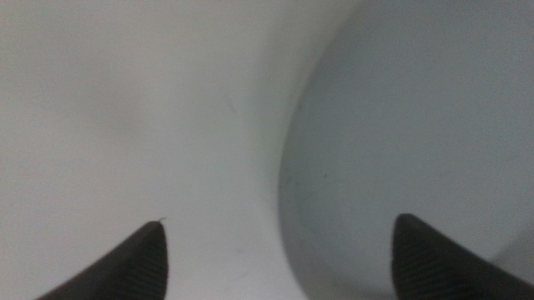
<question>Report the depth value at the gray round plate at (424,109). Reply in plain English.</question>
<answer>18.1 cm or so.</answer>
